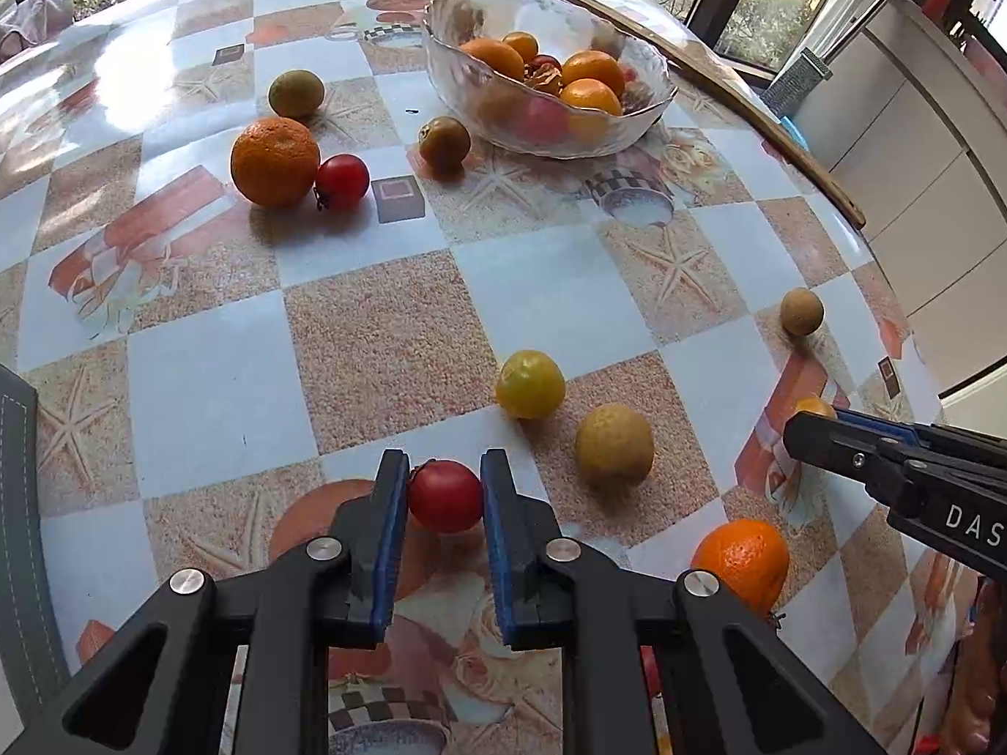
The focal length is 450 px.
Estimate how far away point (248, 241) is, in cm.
16.6
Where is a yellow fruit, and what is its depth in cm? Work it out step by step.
Location: (532, 387)
Edges: (496, 384), (565, 384)
Span in pixels = 565 - 496 = 69 px
Real span ≈ 2.2 cm
Depth = focal length · real span / span in pixels = 450 · 2.2 / 69 = 14.3 cm
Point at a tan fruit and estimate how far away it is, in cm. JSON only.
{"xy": [296, 92], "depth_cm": 18.2}
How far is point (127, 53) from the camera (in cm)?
22.1
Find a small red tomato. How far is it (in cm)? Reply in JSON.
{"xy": [442, 488], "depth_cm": 10.9}
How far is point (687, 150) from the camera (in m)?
0.227
